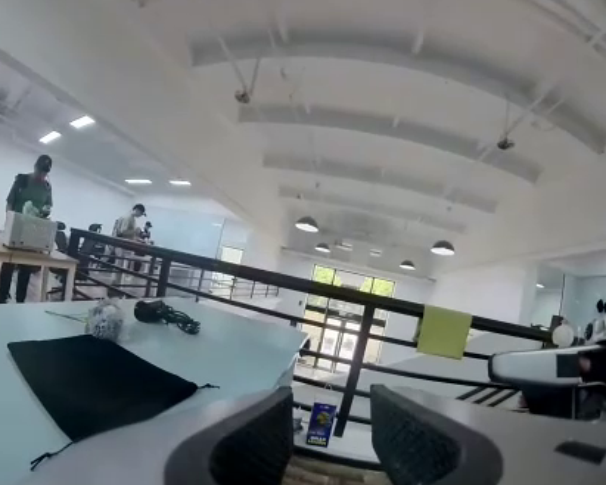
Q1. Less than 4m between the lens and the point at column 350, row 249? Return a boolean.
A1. False

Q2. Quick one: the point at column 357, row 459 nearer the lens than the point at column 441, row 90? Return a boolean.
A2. True

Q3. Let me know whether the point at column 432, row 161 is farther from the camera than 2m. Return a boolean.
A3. True

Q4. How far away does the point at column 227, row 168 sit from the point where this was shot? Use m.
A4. 4.23m

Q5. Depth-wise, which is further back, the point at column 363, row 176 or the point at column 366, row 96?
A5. The point at column 363, row 176

